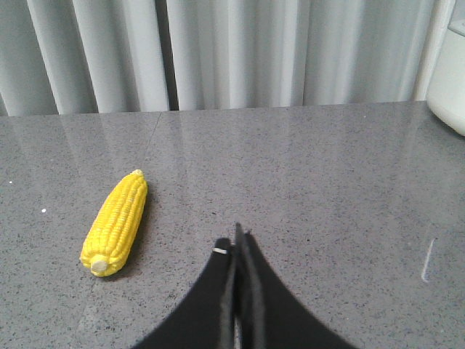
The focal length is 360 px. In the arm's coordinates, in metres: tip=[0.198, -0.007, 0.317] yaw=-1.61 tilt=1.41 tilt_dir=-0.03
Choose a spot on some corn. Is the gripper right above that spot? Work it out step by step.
Corn: at (109, 241)
Going straight down, the gripper lands: below the image
Error right in the image ~ -0.140 m
Error up in the image ~ 0.194 m
Image right, in the arm's axes = (cos(yaw), sin(yaw)) = (cos(-1.61), sin(-1.61)) = (-0.039, -0.999)
Image up, in the arm's axes = (-sin(yaw), cos(yaw)) = (0.999, -0.039)
Move = error right * image right + error up * image up = -0.140 * (-0.039, -0.999) + 0.194 * (0.999, -0.039) = (0.199, 0.132) m
New position = tip + move = (0.198, -0.007) + (0.199, 0.132) = (0.397, 0.125) m
Distance to move = sqrt(0.199**2 + 0.132**2) = 0.239 m
Lined up (within 0.02 m)? 0.239 >= 0.02, so no
